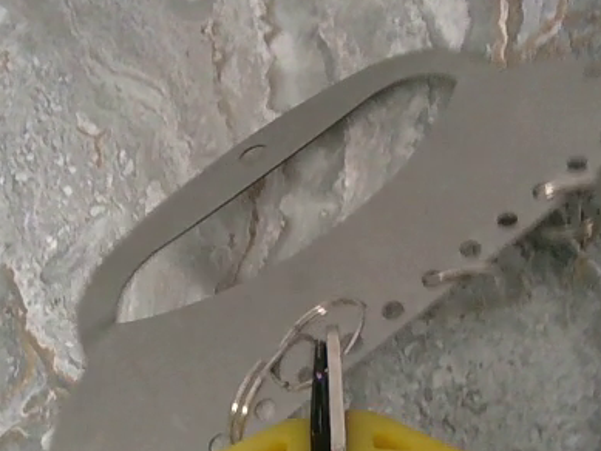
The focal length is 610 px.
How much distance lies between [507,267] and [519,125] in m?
0.034

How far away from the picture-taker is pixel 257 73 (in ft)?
0.630

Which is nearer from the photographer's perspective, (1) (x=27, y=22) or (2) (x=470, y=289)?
(2) (x=470, y=289)

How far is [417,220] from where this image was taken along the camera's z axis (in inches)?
5.34

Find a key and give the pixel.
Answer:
[319, 403]

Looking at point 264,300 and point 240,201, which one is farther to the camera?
point 240,201

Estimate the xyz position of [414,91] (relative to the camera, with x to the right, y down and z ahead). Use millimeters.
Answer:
(33, -38, 170)

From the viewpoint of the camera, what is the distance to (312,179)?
0.172 metres

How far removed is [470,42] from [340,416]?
12.6 cm

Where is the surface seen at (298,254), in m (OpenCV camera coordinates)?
(0.000, 0.007, 0.149)

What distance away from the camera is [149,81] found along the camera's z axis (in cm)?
20.8

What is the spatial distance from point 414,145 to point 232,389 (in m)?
0.080

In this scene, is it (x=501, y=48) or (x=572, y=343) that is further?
(x=501, y=48)

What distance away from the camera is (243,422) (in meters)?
0.126

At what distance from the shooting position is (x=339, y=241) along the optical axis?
0.145 metres

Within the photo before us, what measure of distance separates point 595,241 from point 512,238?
1.34 inches

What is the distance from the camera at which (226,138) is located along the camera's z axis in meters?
0.188

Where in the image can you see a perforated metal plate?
[473, 181]

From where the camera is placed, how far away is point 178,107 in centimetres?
19.9
